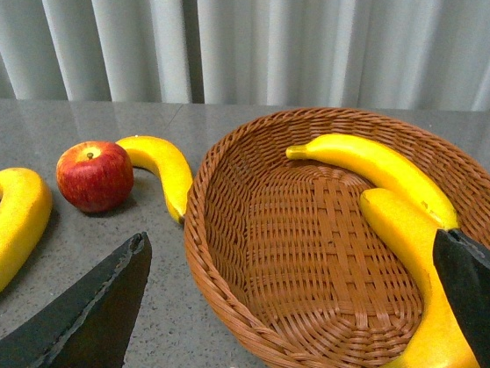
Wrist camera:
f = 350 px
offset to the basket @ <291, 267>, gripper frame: 0.8in to the right, 5.7in down, 4.9in forward
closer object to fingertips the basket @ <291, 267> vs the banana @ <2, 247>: the basket
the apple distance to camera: 12.9in
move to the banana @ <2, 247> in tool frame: 8.1in to the left, 4.9in down, 4.9in forward
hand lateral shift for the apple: 6.3in to the left
